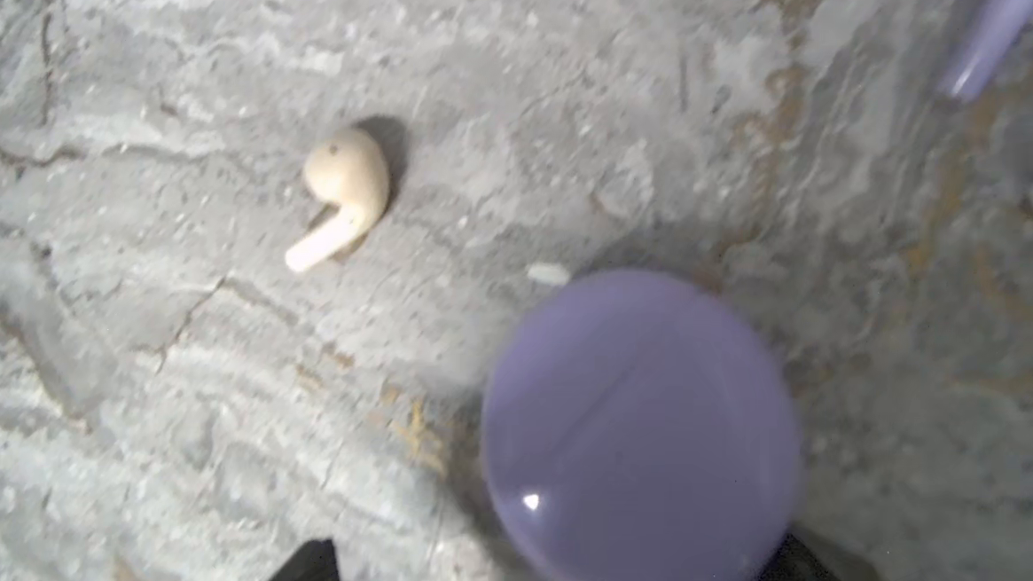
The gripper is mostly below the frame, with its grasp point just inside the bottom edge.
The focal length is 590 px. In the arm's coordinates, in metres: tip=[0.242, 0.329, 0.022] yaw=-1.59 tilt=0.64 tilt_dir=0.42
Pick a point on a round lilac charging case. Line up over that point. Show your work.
Round lilac charging case: pixel (643, 443)
Where the gripper would land: (557, 576)
Gap right in the image: about 0.016 m
Gap up in the image: about 0.021 m
Image right, in the arm's axes = (cos(yaw), sin(yaw)) = (cos(-1.59), sin(-1.59)) = (-0.019, -1.000)
Image up, in the arm's axes = (-sin(yaw), cos(yaw)) = (1.000, -0.019)
Move = gap right * image right + gap up * image up = 0.016 * (-0.019, -1.000) + 0.021 * (1.000, -0.019) = (0.021, -0.016) m
Target = tip + move = (0.242, 0.329) + (0.021, -0.016) = (0.263, 0.313) m
Length of the move = sqrt(0.021^2 + (-0.016)^2) = 0.026 m
Lined up before moving (within 0.02 m)? 0.026 >= 0.02, so no
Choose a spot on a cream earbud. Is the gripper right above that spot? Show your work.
Cream earbud: pixel (340, 192)
Where the gripper would land: (557, 576)
Gap right in the image: about -0.044 m
Gap up in the image: about 0.061 m
Image right, in the arm's axes = (cos(yaw), sin(yaw)) = (cos(-1.59), sin(-1.59)) = (-0.019, -1.000)
Image up, in the arm's axes = (-sin(yaw), cos(yaw)) = (1.000, -0.019)
Move = gap right * image right + gap up * image up = -0.044 * (-0.019, -1.000) + 0.061 * (1.000, -0.019) = (0.062, 0.043) m
Target = tip + move = (0.242, 0.329) + (0.062, 0.043) = (0.304, 0.372) m
Length of the move = sqrt(0.062^2 + 0.043^2) = 0.075 m
Lined up (within 0.02 m)? 0.075 >= 0.02, so no
